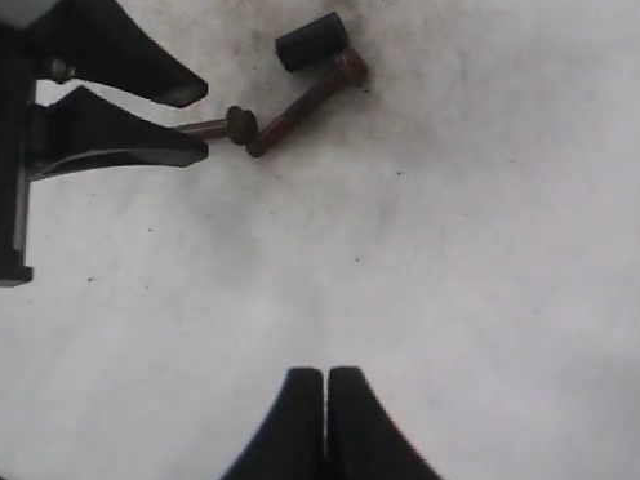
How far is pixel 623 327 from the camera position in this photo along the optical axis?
256 millimetres

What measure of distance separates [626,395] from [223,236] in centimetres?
20.0

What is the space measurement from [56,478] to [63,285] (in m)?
0.106

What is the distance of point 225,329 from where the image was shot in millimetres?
325

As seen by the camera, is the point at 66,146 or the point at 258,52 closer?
the point at 66,146

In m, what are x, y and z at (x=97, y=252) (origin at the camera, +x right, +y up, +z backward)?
(-0.127, -0.007, -0.361)

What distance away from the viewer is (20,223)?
0.720 ft

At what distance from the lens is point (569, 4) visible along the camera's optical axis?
0.280 meters

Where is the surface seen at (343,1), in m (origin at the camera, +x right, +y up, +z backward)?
(0.012, 0.121, -0.322)

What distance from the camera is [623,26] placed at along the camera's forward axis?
0.271 metres

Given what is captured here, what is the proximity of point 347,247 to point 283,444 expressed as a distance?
0.221m

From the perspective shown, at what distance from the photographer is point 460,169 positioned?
0.290 meters

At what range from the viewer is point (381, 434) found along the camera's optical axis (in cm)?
9.0

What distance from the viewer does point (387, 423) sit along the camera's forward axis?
0.094 meters

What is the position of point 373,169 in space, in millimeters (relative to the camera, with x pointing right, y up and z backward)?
(26, 34, -305)

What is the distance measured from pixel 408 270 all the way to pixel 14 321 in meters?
0.240

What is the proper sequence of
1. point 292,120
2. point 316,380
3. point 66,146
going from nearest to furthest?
1. point 316,380
2. point 66,146
3. point 292,120

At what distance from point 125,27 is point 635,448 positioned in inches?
10.23

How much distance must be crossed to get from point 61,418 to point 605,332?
286 mm

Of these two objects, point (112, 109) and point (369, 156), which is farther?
point (369, 156)

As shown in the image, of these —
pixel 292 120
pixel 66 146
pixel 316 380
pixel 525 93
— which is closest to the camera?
pixel 316 380

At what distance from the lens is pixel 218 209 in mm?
335

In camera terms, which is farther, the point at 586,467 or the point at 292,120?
the point at 292,120
